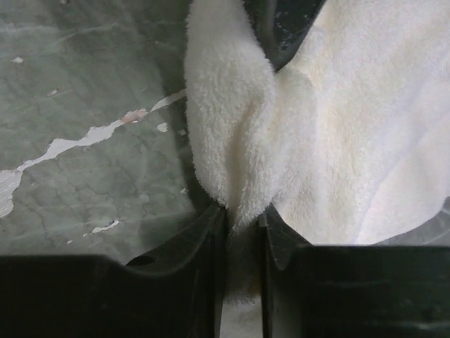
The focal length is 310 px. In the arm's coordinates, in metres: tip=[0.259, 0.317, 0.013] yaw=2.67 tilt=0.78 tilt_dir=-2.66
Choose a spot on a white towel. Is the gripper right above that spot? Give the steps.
White towel: pixel (356, 136)
Spot straight below the gripper: (235, 200)
Offset right in the picture ~ 0.061 m
Offset up in the picture ~ 0.031 m
Picture right, in the arm's axes = (cos(yaw), sin(yaw)) = (cos(2.67), sin(2.67)) = (-0.891, 0.454)
Picture up, in the arm's axes = (-sin(yaw), cos(yaw)) = (-0.454, -0.891)
Move = offset right * picture right + offset up * picture up = 0.061 * (-0.891, 0.454) + 0.031 * (-0.454, -0.891) = (-0.068, 0.000) m
Goal = tip + move = (0.259, 0.317) + (-0.068, 0.000) = (0.191, 0.317) m
Length of the move = sqrt((-0.068)**2 + 0.000**2) = 0.068 m
Lined up (within 0.02 m)? 0.068 >= 0.02, so no
